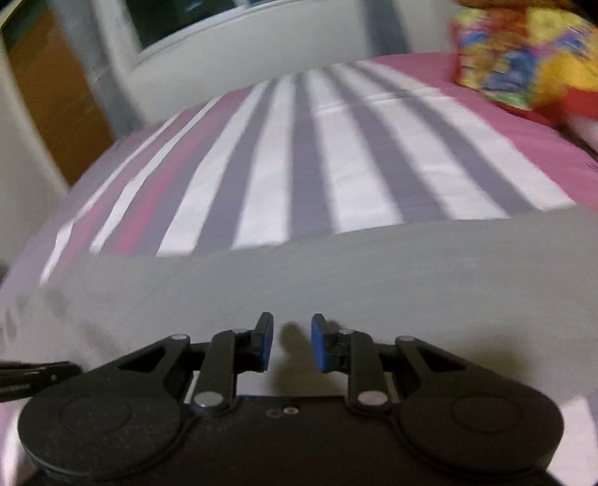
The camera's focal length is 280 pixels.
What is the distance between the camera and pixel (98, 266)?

roughly 0.315 meters

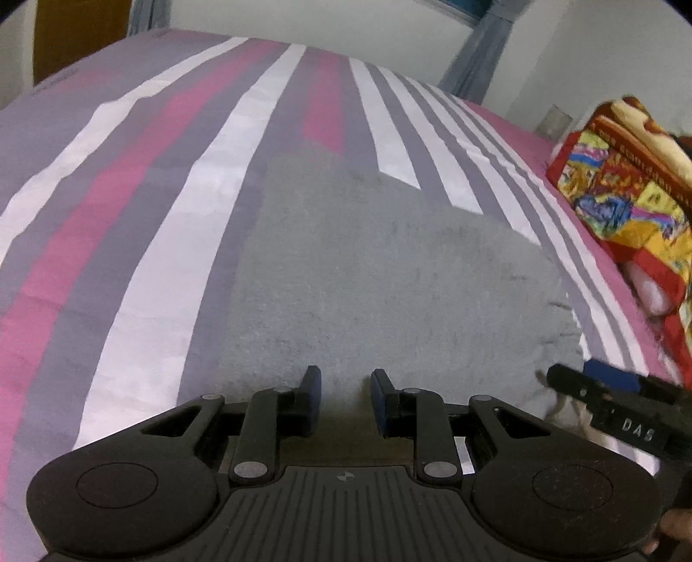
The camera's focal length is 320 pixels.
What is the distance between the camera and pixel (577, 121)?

roughly 1.025 meters

